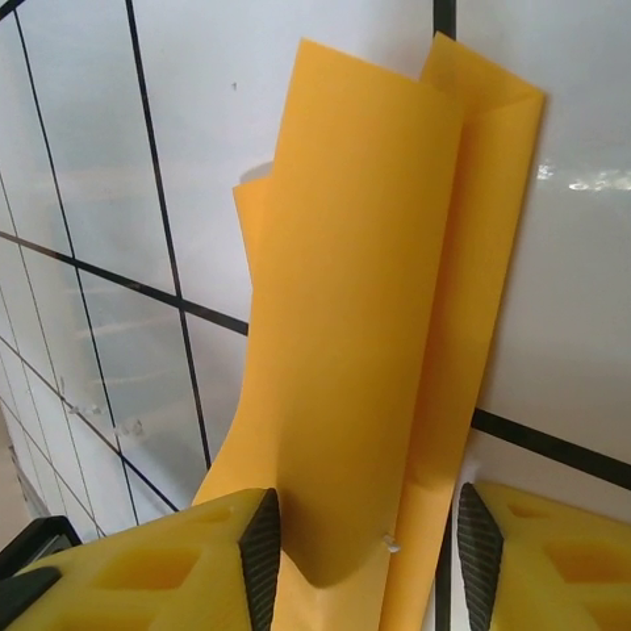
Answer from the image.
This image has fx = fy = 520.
Q: By how much should the gripper move forward to bring its tips level with the paper at 500,104?
A: 0.2 in
Q: Give me the side offset to the paper at 500,104, measured from the fingertips.
A: Right by 0.7 in
